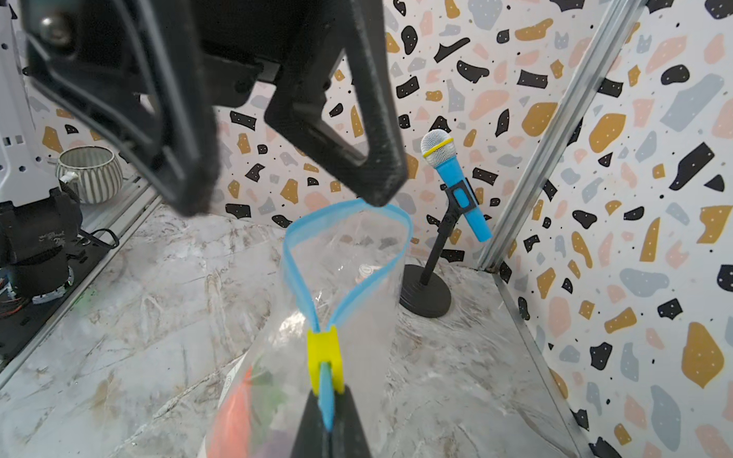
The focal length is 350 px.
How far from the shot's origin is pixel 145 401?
0.386 m

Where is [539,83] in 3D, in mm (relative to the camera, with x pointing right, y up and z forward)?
(311, 251, 658)

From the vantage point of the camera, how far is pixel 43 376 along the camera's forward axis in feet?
1.210

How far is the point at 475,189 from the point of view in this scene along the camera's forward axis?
76.3 centimetres

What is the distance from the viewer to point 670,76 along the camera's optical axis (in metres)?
0.522

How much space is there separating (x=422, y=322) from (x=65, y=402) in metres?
0.493

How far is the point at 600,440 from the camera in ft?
1.782

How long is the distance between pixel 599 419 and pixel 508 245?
336 millimetres

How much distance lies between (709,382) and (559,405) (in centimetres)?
19.6

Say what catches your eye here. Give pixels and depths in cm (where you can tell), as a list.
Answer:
- zip-top bag (345, 269)
- zipper (294, 241)
- yellow slider (326, 354): 9.5 cm

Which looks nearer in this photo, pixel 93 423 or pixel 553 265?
pixel 93 423

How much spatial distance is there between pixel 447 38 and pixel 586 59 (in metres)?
0.240

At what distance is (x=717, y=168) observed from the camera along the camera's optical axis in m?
0.454

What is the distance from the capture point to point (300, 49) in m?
0.128

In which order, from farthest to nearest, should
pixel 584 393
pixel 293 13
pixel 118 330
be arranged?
1. pixel 584 393
2. pixel 118 330
3. pixel 293 13

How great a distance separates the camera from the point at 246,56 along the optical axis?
0.128 m

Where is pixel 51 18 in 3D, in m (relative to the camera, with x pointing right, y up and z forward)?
(-0.079, 0.050, 0.077)

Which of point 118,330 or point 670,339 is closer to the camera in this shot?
point 118,330
